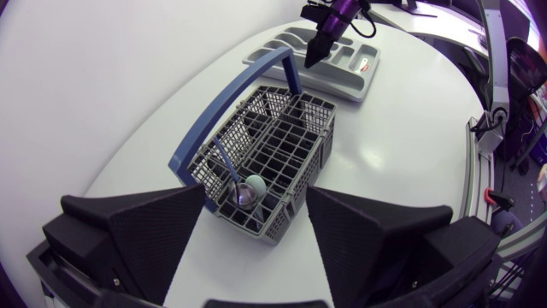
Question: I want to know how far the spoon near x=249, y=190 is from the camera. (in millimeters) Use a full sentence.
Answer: Seen from the camera, the spoon near x=249, y=190 lies at a depth of 199 mm.

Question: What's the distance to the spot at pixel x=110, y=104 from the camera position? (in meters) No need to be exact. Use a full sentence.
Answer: The depth of the spot at pixel x=110, y=104 is 0.46 m.

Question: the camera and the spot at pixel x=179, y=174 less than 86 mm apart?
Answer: no

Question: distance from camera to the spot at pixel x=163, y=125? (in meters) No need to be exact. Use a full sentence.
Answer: Seen from the camera, the spot at pixel x=163, y=125 lies at a depth of 0.53 m.

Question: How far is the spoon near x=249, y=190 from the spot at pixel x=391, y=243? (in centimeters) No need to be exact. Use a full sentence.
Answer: Going straight from the spoon near x=249, y=190 to the spot at pixel x=391, y=243 covers 17 cm.

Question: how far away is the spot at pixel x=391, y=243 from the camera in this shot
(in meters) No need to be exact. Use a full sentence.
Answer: The camera sees the spot at pixel x=391, y=243 at a depth of 0.04 m.

